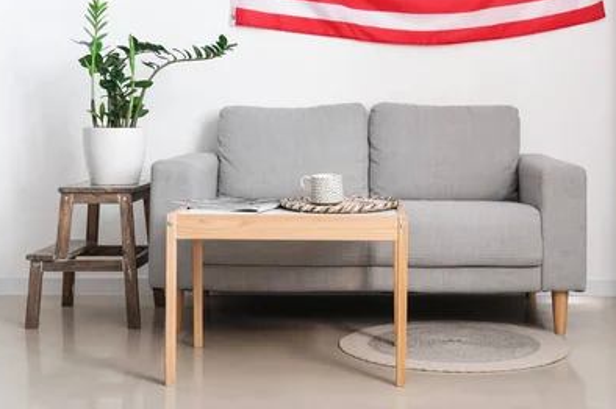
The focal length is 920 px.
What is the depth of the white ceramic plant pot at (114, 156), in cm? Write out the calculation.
Endpoints: (84, 156), (144, 156)
Physical size ≈ 23.9 cm
Size in the image = 144 - 84 = 60 px
Distance from the camera = focal length · physical size / size in the image = 920 · 23.9 / 60 = 366.5 cm
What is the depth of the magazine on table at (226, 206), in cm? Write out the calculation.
Endpoints: (174, 202), (278, 206)
Physical size ≈ 32.9 cm
Size in the image = √((278 - 174)² + (206 - 202)²) = 104 px
Distance from the camera = focal length · physical size / size in the image = 920 · 32.9 / 104 = 291.0 cm
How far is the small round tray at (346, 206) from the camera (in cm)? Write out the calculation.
Endpoints: (278, 204), (399, 204)
Physical size ≈ 37.3 cm
Size in the image = 399 - 278 = 121 px
Distance from the camera = focal length · physical size / size in the image = 920 · 37.3 / 121 = 283.6 cm
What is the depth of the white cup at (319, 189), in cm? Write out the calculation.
Endpoints: (301, 187), (343, 187)
Physical size ≈ 13.3 cm
Size in the image = 343 - 301 = 42 px
Distance from the camera = focal length · physical size / size in the image = 920 · 13.3 / 42 = 291.3 cm
